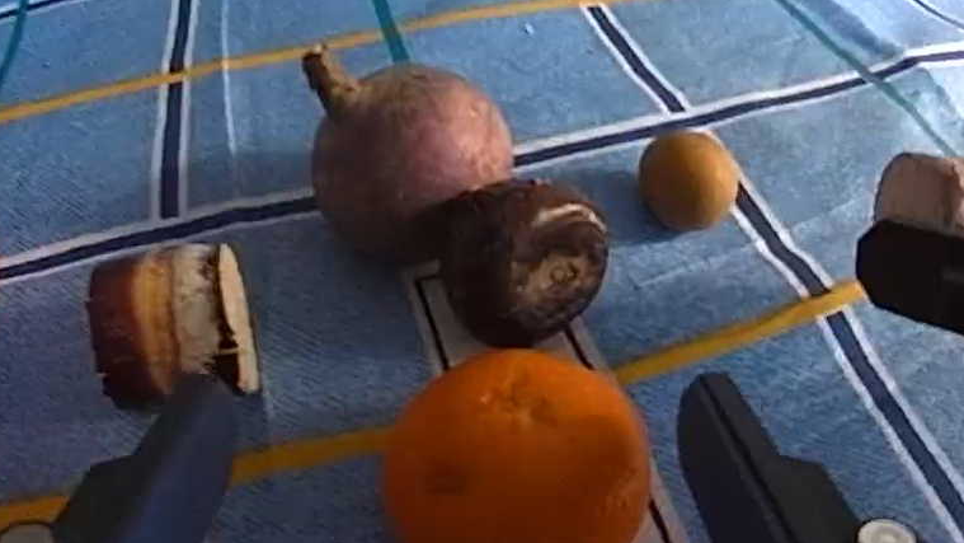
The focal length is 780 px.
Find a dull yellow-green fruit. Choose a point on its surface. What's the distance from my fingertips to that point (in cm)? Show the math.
Where the fingertips would meet: at (453, 388), depth: about 13.1 cm
Dull yellow-green fruit: at (683, 173), depth: about 18.9 cm
Forward = object depth - fingertip depth = 18.9 - 13.1 = 5.8 cm
Right of the fingertips: about 5.8 cm
Down from the fingertips: about -3.8 cm
Straight-line distance = sqrt(forward^2 + right^2 + down^2) = sqrt(5.8^2 + 5.8^2 + (-3.8)^2) = 9.0 cm
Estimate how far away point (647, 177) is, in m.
0.196
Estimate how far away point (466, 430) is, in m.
0.121
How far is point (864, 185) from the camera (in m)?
0.207
